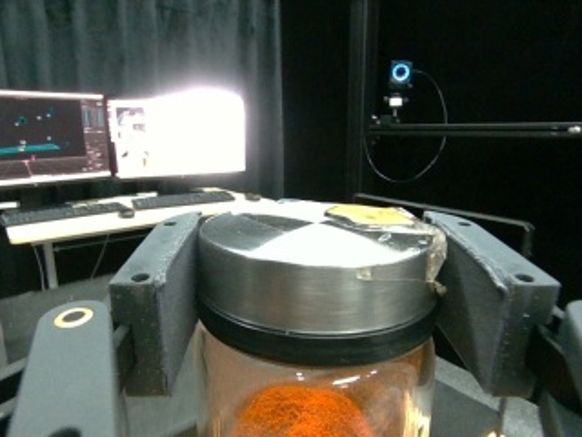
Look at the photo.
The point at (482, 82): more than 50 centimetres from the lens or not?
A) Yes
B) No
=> A) Yes
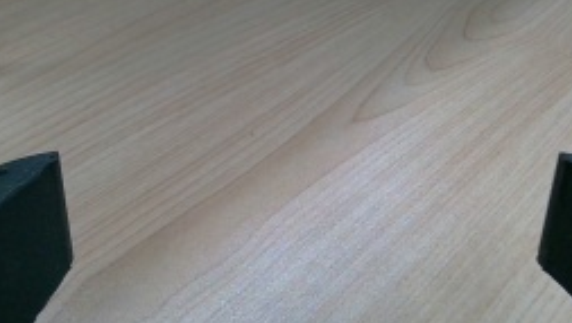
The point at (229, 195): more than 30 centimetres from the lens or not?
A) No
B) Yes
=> A) No
